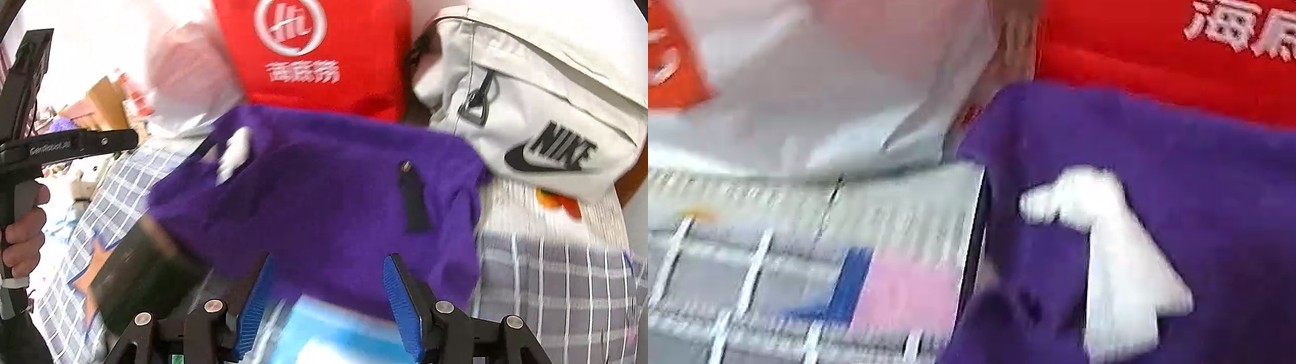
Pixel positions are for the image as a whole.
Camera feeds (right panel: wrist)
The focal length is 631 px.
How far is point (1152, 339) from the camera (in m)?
0.251
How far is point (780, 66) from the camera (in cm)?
20.3
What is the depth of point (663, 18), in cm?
17.2
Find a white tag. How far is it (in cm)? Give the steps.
Location: (1114, 268)
Opposite edges: (1068, 169), (1150, 350)
Apparent size = √((1150 - 1068)² + (350 - 169)²) = 199 px
Real size ≈ 8.9 cm
Depth = focal length × real size / apparent size = 631 × 8.9 / 199 = 28.2 cm
